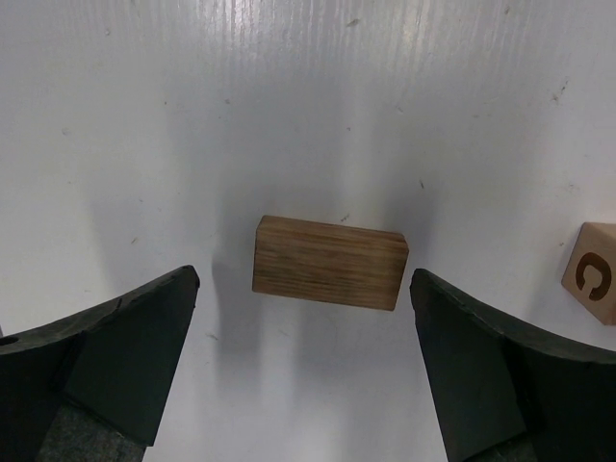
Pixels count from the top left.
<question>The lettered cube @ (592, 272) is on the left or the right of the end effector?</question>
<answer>Right, as far as I can tell.</answer>
